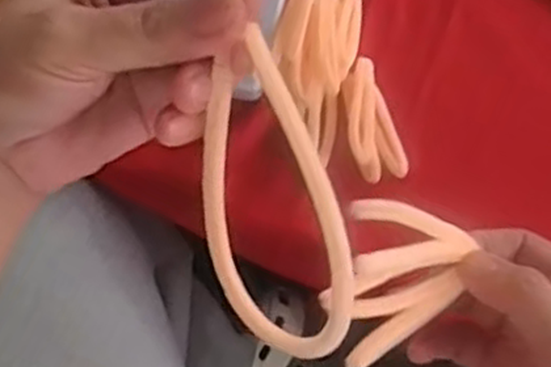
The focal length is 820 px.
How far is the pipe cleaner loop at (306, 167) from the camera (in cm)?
27.4
